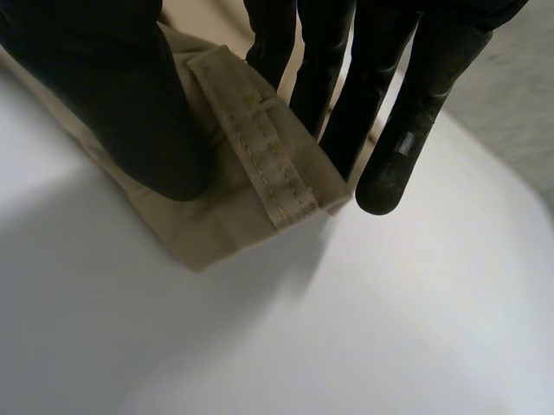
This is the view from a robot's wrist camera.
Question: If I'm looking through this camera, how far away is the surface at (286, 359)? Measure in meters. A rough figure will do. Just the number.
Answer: 0.28

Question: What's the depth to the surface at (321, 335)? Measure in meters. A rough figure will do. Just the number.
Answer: 0.30

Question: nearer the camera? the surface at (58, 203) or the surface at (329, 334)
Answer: surface at (58, 203)

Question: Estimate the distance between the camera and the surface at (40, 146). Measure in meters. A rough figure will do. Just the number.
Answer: 0.26

